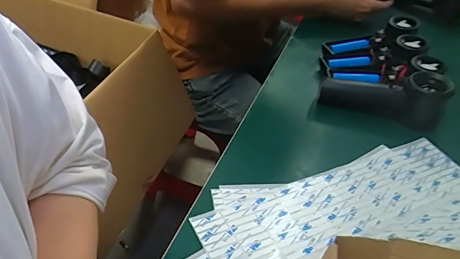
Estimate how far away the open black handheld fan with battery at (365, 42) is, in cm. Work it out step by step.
Edges: (328, 54), (417, 19)
True size ≈ 16.0 cm
Size in pixels = √((417 - 328)² + (54 - 19)²) = 96 px
Focal length ≈ 380 px
Distance = focal length · true size / size in pixels = 380 · 16.0 / 96 = 63.3 cm
